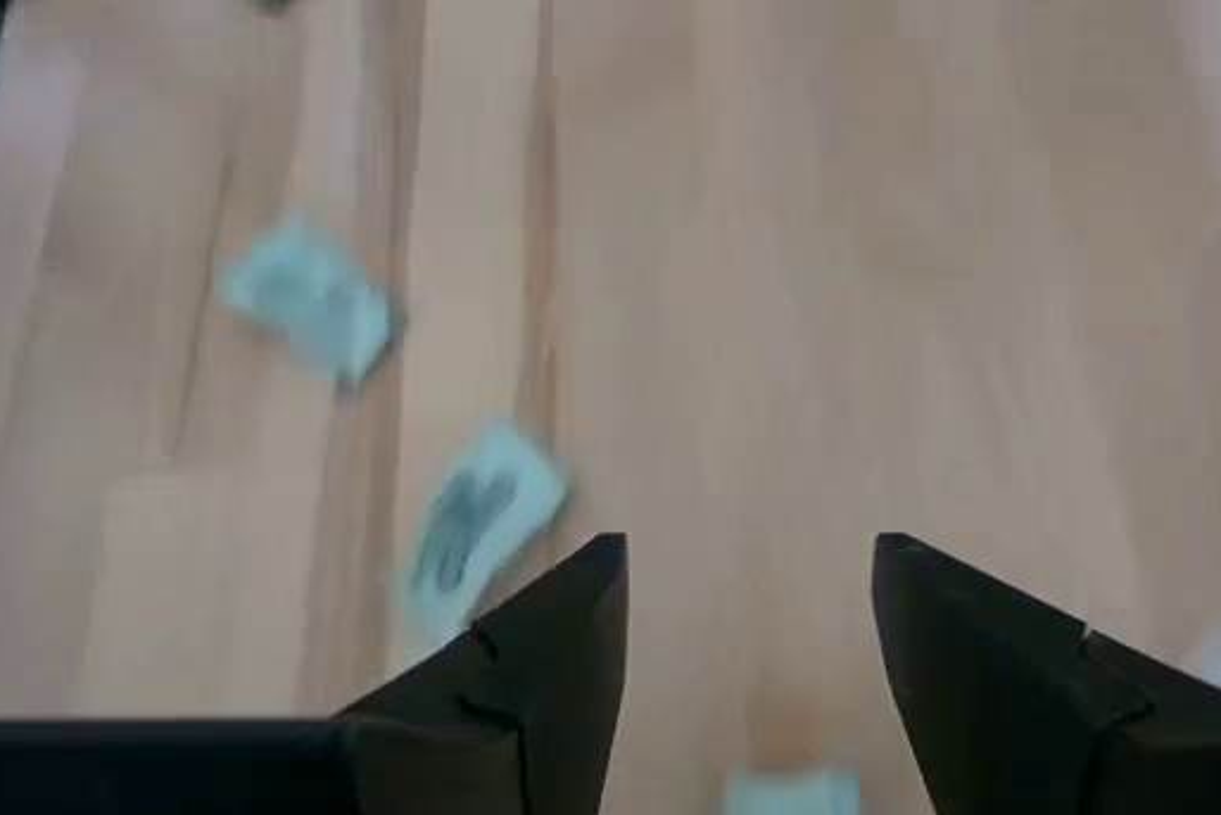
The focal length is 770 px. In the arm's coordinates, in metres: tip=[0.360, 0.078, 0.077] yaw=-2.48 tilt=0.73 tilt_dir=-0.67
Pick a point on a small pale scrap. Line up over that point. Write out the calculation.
Small pale scrap: at (298, 286)
Where the gripper would land: (787, 622)
Error right in the image: about -0.143 m
Error up in the image: about 0.101 m
Image right, in the arm's axes = (cos(yaw), sin(yaw)) = (cos(-2.48), sin(-2.48)) = (-0.789, -0.614)
Image up, in the arm's axes = (-sin(yaw), cos(yaw)) = (0.614, -0.789)
Move = error right * image right + error up * image up = -0.143 * (-0.789, -0.614) + 0.101 * (0.614, -0.789) = (0.175, 0.008) m
New position = tip + move = (0.360, 0.078) + (0.175, 0.008) = (0.535, 0.086) m
Distance to move = sqrt(0.175^2 + 0.008^2) = 0.175 m
Lined up before moving (within 0.02 m)? 0.175 >= 0.02, so no
